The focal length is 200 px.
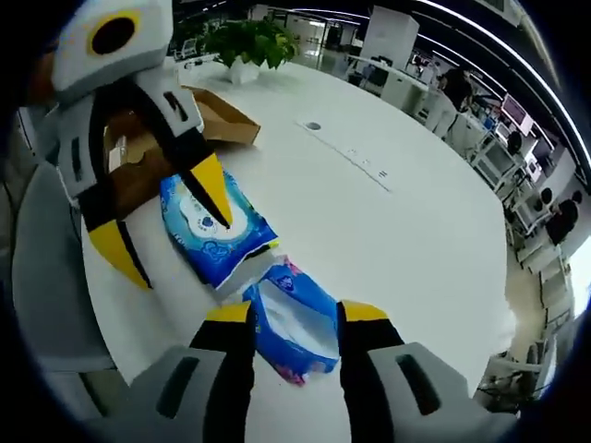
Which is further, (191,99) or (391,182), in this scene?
(391,182)

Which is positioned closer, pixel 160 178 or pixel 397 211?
pixel 160 178

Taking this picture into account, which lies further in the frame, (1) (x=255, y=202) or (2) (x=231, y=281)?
(1) (x=255, y=202)

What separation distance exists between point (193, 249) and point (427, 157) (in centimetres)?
64.4

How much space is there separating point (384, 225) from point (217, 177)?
282 millimetres

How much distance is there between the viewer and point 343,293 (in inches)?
9.35

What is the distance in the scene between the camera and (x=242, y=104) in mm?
497

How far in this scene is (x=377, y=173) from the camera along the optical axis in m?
0.387

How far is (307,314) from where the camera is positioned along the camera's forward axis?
163 millimetres

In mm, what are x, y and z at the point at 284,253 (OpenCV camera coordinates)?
(-16, 47, 258)

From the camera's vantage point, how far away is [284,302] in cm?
16.8

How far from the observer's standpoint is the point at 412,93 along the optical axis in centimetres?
207.2

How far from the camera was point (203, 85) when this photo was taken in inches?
23.79

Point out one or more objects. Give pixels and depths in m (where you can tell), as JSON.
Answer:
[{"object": "blue tissue pack", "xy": [294, 330], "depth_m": 0.156}, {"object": "brown shoe box", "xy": [217, 120]}, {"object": "blue wipes pack", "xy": [217, 231], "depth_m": 0.221}, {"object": "white table", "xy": [388, 231], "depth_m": 0.304}]

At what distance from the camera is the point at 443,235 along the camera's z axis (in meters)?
0.319

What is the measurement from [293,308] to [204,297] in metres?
0.120

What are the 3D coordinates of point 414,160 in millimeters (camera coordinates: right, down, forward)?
(330, -163, 458)

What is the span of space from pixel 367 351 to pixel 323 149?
0.404 m
